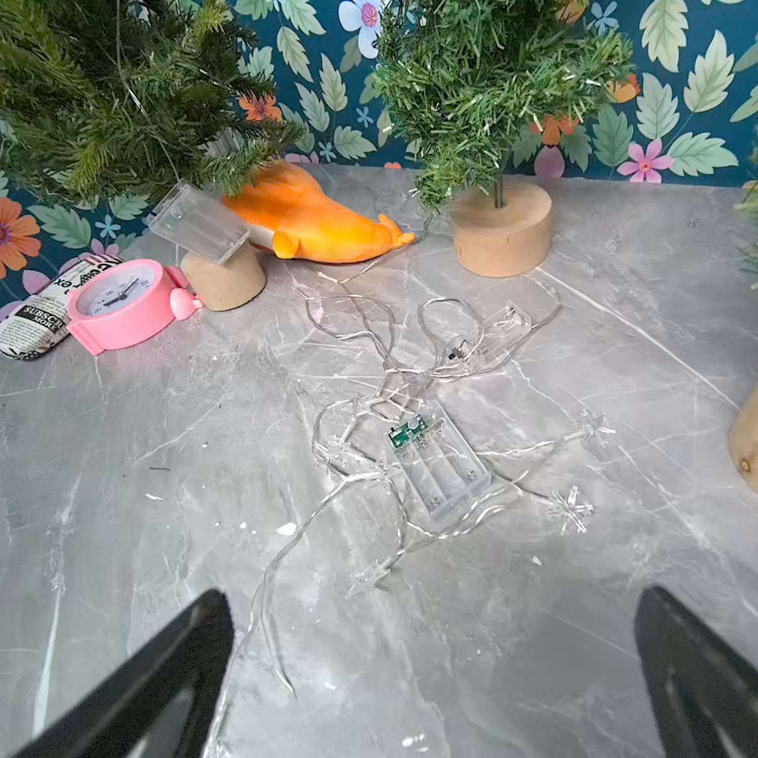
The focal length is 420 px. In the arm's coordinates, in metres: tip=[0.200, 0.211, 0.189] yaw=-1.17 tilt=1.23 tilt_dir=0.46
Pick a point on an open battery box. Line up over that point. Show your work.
Open battery box: pixel (436, 469)
Spot straight below the gripper: (483, 722)
Offset right in the picture ≈ -0.021 m
Offset up in the picture ≈ 0.143 m
Picture right, in the arm's axes = (cos(yaw), sin(yaw)) = (cos(-1.17), sin(-1.17)) = (0.390, -0.921)
Picture up, in the arm's axes = (-sin(yaw), cos(yaw)) = (0.921, 0.390)
Move = offset right · picture right + offset up · picture up = -0.021 · (0.390, -0.921) + 0.143 · (0.921, 0.390) = (0.124, 0.075) m
Target = tip + move = (0.200, 0.211) + (0.124, 0.075) = (0.324, 0.286) m
Length of the move = √(0.124² + 0.075²) = 0.145 m
Lined up already (within 0.02 m)? 0.145 ≥ 0.02, so no
